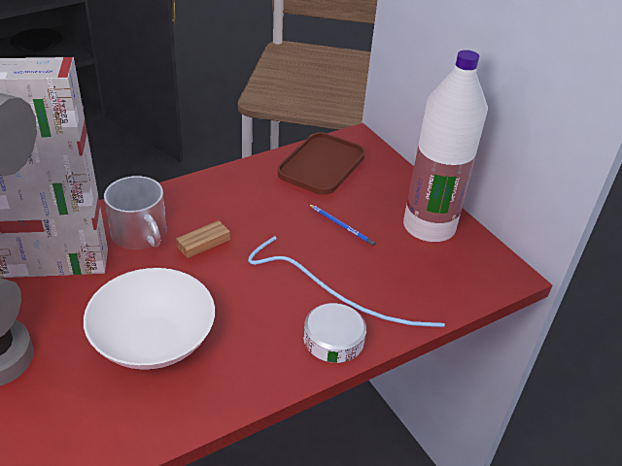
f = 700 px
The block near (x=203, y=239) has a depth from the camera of 1095 mm.
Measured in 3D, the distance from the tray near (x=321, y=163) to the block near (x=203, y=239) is 308 mm.
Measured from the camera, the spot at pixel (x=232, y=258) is 1095 mm away.
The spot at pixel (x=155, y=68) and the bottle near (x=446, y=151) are 1450 mm apart.
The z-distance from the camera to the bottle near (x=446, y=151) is 1039 mm.
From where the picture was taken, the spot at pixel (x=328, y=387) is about 925 mm away.
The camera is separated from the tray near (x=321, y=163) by 1296 mm.
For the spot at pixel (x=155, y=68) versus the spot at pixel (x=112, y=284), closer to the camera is the spot at pixel (x=112, y=284).
